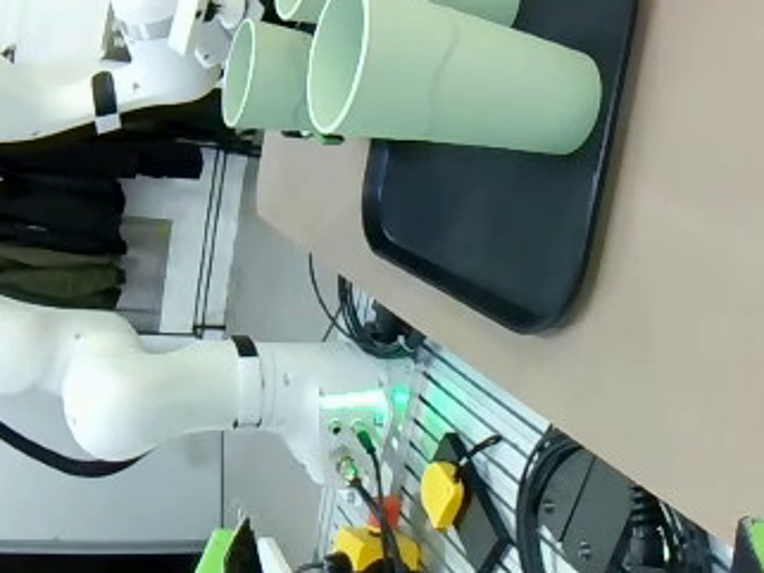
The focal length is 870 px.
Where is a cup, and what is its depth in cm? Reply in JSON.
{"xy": [405, 65], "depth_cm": 43.2}
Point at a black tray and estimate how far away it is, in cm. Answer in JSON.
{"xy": [489, 224], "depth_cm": 61.4}
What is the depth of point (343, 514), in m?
1.05
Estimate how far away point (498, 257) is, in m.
0.60
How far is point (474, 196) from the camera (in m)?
0.63
